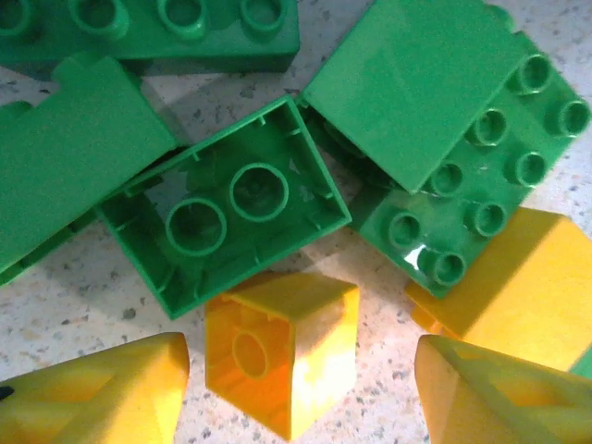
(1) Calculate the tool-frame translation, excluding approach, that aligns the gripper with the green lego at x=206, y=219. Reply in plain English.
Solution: In the tool frame, pointing the fingers straight at the green lego at x=206, y=219 calls for a shift of 2.4 cm left and 3.2 cm up.
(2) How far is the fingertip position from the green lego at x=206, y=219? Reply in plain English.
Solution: Distance from the claw tips to the green lego at x=206, y=219 is estimated at 4.2 cm.
